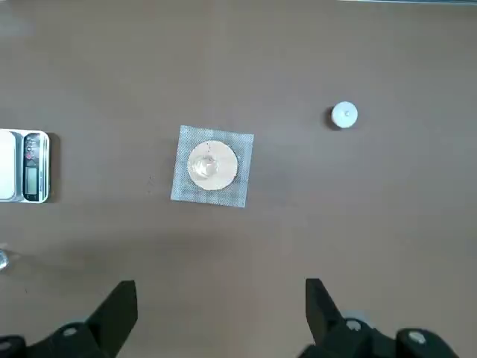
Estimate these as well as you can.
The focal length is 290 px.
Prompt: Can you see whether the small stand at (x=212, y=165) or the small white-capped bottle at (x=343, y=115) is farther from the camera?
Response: small white-capped bottle

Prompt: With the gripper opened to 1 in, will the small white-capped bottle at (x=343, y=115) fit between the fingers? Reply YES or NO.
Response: NO

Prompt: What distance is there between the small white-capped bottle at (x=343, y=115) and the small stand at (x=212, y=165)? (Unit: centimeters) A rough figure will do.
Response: 29

